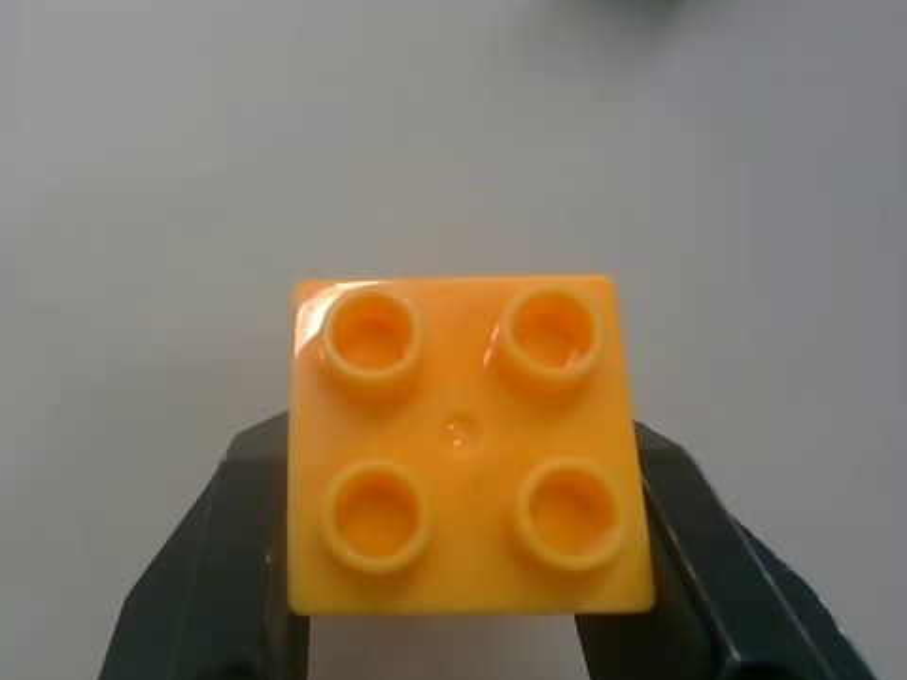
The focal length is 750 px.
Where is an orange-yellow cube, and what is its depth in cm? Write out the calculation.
Position in the image: (467, 482)
Opposite edges: (290, 447), (634, 443)
Span in the image = √((634 - 290)² + (447 - 443)²) = 344 px
True span ≈ 3.3 cm
Distance = focal length × true span / span in the image = 750 × 3.3 / 344 = 7.2 cm
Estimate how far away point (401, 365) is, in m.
0.07
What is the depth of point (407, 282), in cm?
7.5
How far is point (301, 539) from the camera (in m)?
0.07
